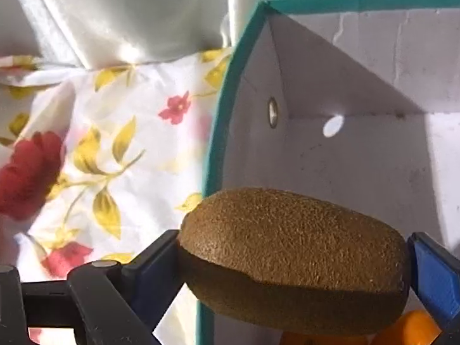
How long is the kiwi at pixel [281, 260] in cm? Return JSON.
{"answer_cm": 6.6}

